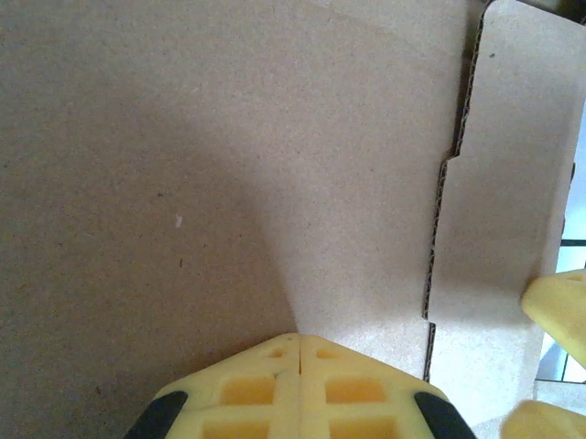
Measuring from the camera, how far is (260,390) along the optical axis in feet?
0.239

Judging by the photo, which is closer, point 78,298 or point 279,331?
point 78,298

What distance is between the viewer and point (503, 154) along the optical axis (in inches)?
5.10

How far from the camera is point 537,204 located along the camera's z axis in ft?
0.466

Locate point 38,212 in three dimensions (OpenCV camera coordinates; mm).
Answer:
(-44, -2, 62)

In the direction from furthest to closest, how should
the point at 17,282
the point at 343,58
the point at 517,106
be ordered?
the point at 517,106 → the point at 343,58 → the point at 17,282

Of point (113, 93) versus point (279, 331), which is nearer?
point (113, 93)

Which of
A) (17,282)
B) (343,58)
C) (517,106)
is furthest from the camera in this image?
(517,106)

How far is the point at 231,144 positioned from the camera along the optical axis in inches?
3.16

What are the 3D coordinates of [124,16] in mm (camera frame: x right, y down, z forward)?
(-30, -37, 65)

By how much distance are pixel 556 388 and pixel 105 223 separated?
0.207 meters

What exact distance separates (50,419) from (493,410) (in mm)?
163

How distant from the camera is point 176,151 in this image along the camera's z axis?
0.074 metres

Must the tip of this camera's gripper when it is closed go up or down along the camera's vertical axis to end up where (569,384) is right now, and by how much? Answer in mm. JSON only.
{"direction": "down", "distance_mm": 45}

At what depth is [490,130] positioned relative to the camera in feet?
0.409

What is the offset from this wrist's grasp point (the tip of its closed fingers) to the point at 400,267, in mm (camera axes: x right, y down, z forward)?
(35, -19, 26)

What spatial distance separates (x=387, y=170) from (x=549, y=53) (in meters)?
0.081

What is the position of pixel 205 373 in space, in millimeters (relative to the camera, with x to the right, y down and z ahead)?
(-17, 30, 71)

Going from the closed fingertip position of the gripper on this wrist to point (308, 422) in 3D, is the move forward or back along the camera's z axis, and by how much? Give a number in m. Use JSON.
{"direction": "back", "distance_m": 0.037}

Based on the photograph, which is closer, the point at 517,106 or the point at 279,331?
the point at 279,331

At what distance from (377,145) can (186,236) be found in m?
0.060

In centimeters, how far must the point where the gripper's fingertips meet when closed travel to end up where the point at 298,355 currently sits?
1.6

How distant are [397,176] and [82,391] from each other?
9.7 cm

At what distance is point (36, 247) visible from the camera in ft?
0.206

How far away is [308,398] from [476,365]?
4.37 inches

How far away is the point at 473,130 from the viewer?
122mm

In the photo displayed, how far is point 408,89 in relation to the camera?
10.9cm
